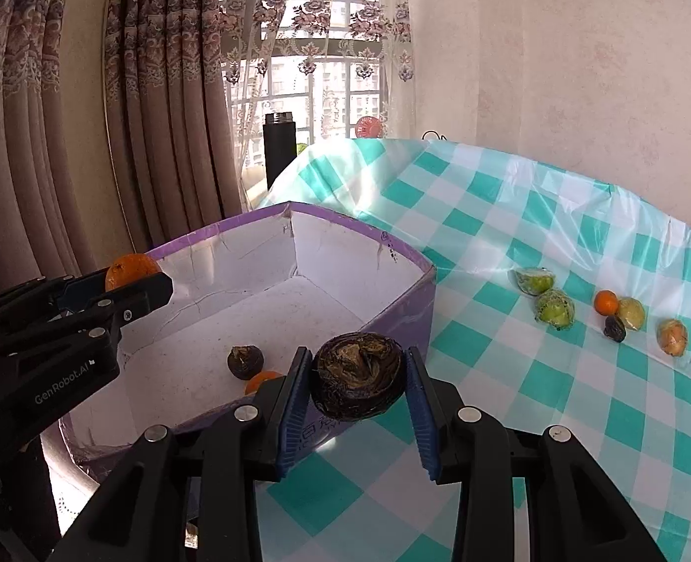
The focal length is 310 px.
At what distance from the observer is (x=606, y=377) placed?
0.247m

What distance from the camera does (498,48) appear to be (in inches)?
27.03

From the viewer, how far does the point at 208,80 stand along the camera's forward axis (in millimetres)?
631

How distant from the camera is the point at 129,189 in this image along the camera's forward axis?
26.73 inches

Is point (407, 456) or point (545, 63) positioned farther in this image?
point (545, 63)

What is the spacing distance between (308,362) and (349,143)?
1.335 feet

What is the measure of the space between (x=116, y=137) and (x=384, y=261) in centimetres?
81.5

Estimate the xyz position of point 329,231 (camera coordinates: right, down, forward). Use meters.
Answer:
(-0.020, -0.060, 0.370)

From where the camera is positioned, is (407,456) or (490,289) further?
(490,289)

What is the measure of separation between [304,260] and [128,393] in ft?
0.983

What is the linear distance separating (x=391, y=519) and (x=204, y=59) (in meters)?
0.967

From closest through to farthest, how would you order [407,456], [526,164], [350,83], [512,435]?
1. [512,435]
2. [407,456]
3. [526,164]
4. [350,83]

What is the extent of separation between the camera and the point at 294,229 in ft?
1.353

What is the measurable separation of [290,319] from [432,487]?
0.830 ft

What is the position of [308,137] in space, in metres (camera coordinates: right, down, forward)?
(-0.172, -0.648, 1.268)

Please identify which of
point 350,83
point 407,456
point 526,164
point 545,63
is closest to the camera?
point 407,456

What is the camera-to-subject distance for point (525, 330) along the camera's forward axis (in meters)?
0.333

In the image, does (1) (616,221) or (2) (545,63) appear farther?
(2) (545,63)

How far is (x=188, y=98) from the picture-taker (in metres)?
0.622

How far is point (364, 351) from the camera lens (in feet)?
0.359

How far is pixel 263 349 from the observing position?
1.097 ft

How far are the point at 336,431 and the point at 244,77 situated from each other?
3.462 ft

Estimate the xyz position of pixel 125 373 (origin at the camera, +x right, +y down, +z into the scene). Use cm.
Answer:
(-27.7, 11.4, 29.8)
